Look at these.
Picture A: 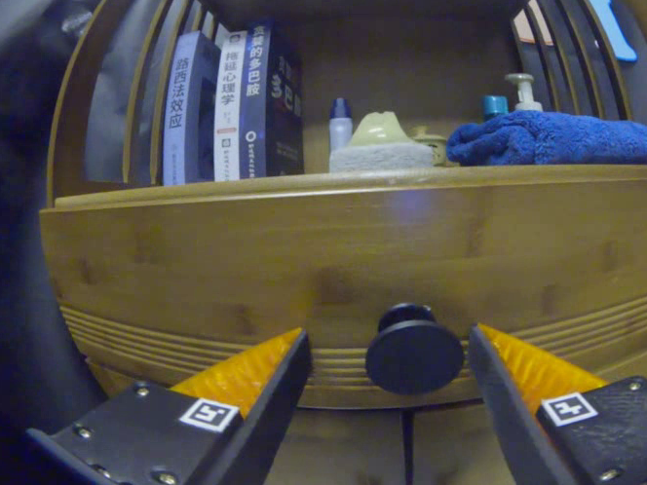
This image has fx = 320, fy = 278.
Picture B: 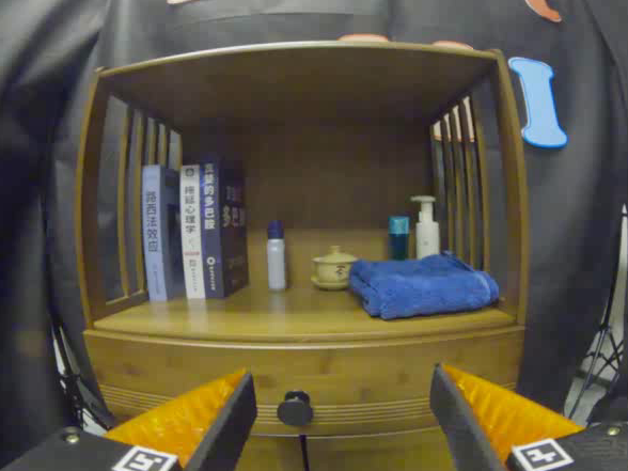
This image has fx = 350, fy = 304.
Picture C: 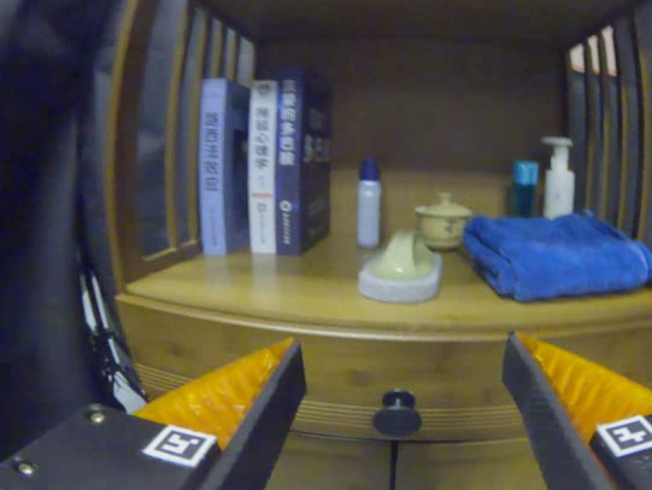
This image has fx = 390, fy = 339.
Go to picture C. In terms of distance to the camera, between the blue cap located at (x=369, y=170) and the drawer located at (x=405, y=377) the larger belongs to the blue cap.
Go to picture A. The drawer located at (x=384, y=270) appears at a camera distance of 143 mm.
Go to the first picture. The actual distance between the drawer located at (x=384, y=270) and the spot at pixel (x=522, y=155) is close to 143 mm.
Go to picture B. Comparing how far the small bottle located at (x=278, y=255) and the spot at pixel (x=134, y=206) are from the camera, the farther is the small bottle located at (x=278, y=255).
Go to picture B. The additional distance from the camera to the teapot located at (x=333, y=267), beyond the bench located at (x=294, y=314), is 143 mm.
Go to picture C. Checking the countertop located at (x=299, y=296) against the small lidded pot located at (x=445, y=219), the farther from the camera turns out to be the small lidded pot.
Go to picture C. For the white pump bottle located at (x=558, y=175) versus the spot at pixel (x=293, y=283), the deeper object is the white pump bottle located at (x=558, y=175).
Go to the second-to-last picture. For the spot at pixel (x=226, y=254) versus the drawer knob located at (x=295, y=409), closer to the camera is the drawer knob located at (x=295, y=409).
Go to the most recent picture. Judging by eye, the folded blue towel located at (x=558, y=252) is 321 mm from the camera.
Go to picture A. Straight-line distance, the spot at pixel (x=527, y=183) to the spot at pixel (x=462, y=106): 425 mm.
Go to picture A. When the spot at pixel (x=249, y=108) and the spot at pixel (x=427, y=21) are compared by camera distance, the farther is the spot at pixel (x=427, y=21).
